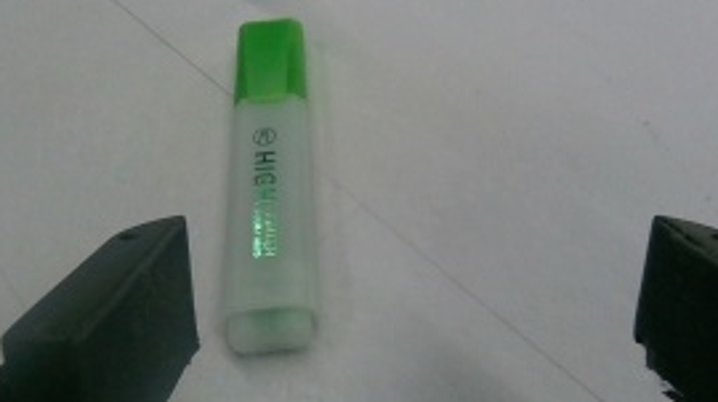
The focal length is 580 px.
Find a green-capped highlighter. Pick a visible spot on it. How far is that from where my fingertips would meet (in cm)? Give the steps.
Where the fingertips would meet: at (409, 248), depth ≈ 11.2 cm
Green-capped highlighter: at (272, 254), depth ≈ 15.5 cm
Ahead = object depth - fingertip depth = 15.5 - 11.2 = 4.3 cm
Right of the fingertips ≈ -3.3 cm
Down from the fingertips ≈ 0.4 cm
Total distance = sqrt(ahead^2 + right^2 + down^2) = sqrt(4.3^2 + (-3.3)^2 + 0.4^2) = 5.4 cm
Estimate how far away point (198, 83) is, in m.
0.212
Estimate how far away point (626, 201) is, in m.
0.176
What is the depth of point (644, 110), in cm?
19.5
